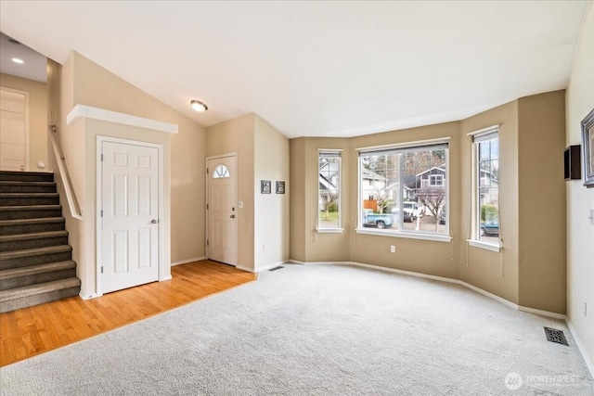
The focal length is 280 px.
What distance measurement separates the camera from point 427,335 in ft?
8.41

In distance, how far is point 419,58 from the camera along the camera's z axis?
2.87 m

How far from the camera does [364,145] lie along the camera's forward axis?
16.3ft

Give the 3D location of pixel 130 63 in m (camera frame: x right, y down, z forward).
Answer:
(-2.37, -1.91, 3.91)

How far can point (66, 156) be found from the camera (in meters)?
4.12

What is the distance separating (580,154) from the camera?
2320mm

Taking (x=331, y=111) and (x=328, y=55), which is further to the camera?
(x=331, y=111)

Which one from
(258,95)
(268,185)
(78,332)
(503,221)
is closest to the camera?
(78,332)

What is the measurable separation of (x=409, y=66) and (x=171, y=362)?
3.60 m

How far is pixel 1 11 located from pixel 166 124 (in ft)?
7.34

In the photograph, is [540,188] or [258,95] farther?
[258,95]

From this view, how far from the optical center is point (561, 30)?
226cm

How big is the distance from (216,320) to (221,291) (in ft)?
2.83

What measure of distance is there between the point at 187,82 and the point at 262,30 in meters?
1.76

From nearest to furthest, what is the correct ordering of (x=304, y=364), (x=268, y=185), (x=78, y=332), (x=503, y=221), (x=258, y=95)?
(x=304, y=364) < (x=78, y=332) < (x=503, y=221) < (x=258, y=95) < (x=268, y=185)

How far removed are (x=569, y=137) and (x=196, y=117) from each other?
208 inches

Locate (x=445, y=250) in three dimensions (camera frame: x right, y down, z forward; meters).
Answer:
(2.24, 0.80, 4.16)

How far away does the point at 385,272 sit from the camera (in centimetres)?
461

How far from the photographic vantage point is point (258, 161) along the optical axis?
4629mm

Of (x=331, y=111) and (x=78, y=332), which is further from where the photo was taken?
(x=331, y=111)

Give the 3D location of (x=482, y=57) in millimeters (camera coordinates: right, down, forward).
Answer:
(1817, -1375, 2701)

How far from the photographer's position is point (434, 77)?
122 inches

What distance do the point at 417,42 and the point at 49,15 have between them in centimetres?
425
